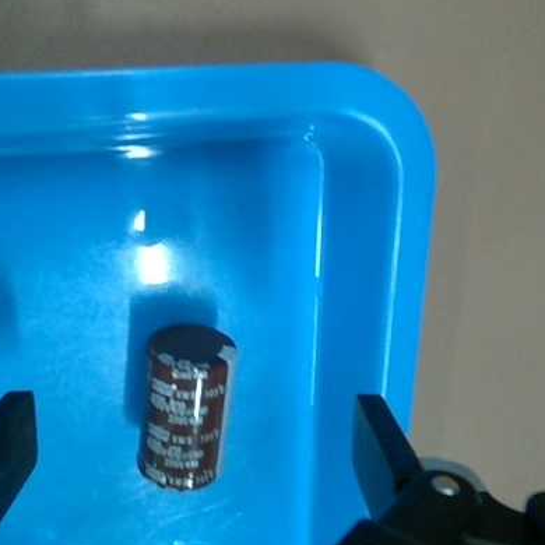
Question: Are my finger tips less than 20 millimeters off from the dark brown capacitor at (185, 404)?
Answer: Yes

